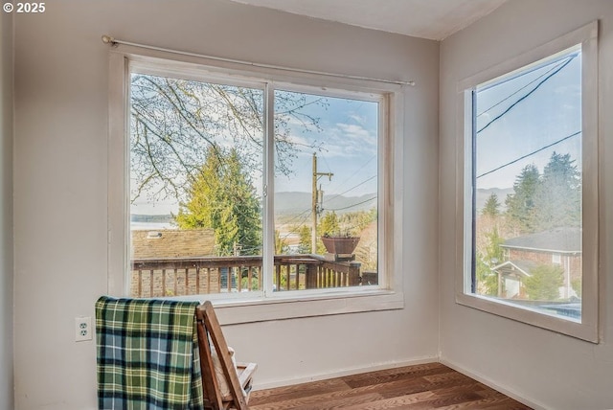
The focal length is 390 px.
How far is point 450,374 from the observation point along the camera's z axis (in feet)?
8.84

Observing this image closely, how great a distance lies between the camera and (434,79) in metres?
2.96

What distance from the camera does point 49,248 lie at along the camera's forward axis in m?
2.05

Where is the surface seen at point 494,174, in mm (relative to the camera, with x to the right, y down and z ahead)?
(1235, -198, 2553)

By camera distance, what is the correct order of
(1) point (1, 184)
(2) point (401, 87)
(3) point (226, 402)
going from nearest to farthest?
(3) point (226, 402) < (1) point (1, 184) < (2) point (401, 87)

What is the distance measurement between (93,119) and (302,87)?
4.22 ft

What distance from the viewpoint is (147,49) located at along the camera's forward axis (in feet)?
7.23

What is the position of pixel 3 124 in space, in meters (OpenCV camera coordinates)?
(-1.45, -0.39, 1.86)

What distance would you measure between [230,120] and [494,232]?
6.13 feet

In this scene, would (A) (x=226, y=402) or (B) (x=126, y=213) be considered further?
(B) (x=126, y=213)

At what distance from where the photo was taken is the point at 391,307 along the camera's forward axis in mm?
2793

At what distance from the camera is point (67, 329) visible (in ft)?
6.83

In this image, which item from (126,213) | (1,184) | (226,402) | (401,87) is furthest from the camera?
(401,87)

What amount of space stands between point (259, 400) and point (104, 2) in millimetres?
2429

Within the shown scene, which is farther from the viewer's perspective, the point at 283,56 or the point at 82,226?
the point at 283,56

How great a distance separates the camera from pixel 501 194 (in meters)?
2.51

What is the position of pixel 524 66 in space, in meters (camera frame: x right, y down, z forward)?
(1.28, -0.81, 2.29)

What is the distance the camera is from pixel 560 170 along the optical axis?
6.97 ft

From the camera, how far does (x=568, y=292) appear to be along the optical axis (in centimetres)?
206

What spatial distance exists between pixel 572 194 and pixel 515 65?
84 centimetres

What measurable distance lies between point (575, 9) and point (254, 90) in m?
1.83

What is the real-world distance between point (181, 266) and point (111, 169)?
70 cm
